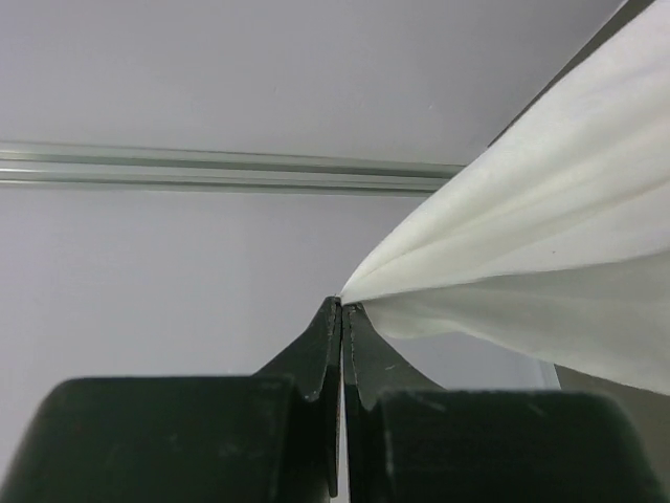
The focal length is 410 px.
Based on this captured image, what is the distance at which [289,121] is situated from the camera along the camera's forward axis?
0.385 meters

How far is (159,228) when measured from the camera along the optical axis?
15.44 inches

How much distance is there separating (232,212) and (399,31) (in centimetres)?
22.9

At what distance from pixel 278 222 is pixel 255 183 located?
0.155 ft

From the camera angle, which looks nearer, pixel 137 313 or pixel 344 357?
pixel 344 357

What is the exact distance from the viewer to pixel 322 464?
0.061 meters

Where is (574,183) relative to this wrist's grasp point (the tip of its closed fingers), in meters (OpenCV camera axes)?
(0.099, -0.048, 0.024)

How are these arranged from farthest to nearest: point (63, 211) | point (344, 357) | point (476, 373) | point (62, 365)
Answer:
point (476, 373), point (63, 211), point (62, 365), point (344, 357)

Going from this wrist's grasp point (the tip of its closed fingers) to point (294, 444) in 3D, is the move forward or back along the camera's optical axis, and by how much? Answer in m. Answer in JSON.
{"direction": "back", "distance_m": 0.107}

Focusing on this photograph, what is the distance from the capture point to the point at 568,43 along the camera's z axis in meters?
0.338

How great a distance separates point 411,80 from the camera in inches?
13.99

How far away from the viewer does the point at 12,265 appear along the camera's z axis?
1.133 feet

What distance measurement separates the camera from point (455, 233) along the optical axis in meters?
0.163

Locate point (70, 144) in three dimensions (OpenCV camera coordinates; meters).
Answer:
(-0.248, -0.100, 0.372)

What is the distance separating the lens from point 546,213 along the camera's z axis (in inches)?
6.81

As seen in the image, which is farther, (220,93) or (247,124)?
(247,124)

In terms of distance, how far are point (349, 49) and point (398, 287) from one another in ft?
0.791

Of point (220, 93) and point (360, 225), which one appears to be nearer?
point (220, 93)

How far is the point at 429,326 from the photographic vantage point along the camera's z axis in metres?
0.164

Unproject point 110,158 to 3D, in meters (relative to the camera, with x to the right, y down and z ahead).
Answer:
(-0.217, -0.088, 0.382)

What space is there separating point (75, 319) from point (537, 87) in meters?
0.464

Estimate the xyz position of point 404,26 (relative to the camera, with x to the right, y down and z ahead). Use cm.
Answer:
(4.8, -16.9, 30.4)

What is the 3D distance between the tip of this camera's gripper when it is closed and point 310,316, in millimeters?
260

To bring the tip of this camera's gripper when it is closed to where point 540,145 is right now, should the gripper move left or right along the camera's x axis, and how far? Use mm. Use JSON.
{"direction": "right", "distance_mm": 83}

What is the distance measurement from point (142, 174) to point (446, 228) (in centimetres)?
33.1

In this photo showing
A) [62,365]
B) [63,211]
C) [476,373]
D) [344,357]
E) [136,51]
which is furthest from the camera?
[476,373]

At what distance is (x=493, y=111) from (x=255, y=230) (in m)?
0.268
